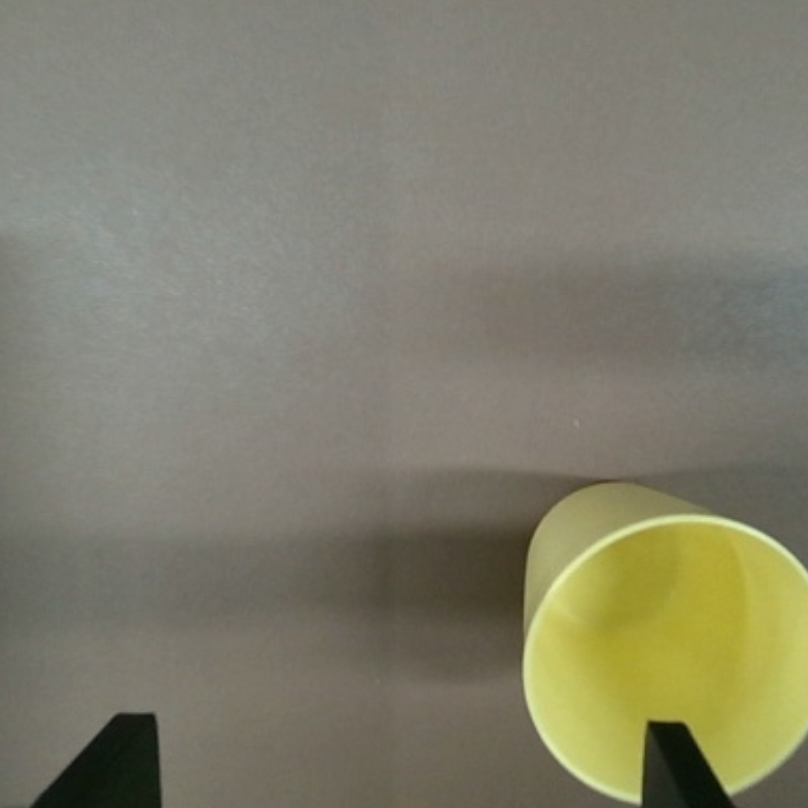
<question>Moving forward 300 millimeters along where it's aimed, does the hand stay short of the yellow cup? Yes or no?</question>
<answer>No.</answer>
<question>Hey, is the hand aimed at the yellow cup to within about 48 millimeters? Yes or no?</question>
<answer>No.</answer>
